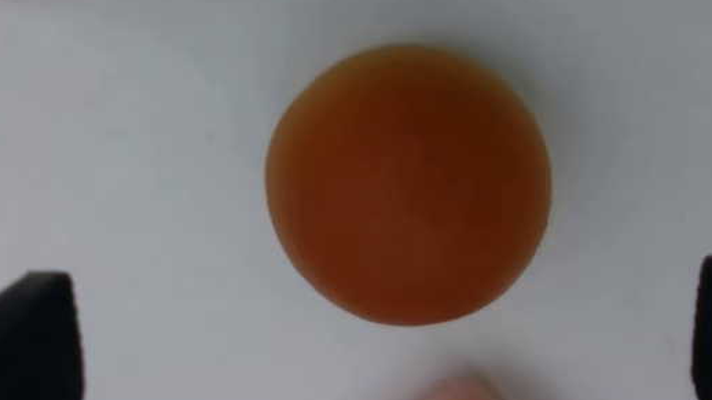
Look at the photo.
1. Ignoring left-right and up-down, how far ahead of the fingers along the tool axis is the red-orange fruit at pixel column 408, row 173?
Around 6.8 centimeters forward.
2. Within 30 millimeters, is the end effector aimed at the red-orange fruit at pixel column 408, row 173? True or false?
True
